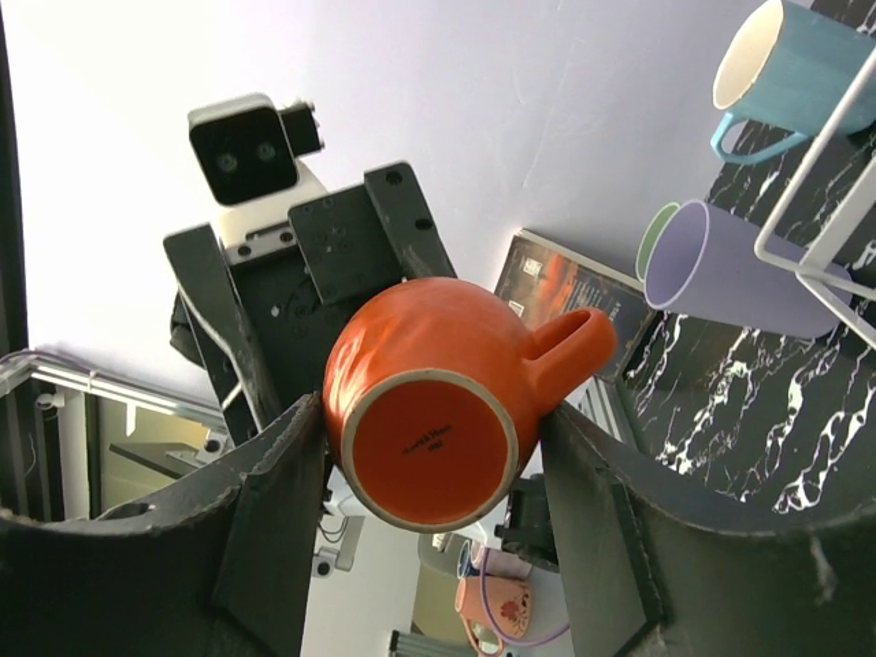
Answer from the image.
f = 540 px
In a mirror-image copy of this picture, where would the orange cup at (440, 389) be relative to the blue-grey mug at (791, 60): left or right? Right.
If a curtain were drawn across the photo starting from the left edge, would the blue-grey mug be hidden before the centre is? No.
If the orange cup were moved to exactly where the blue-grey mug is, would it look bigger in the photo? No.
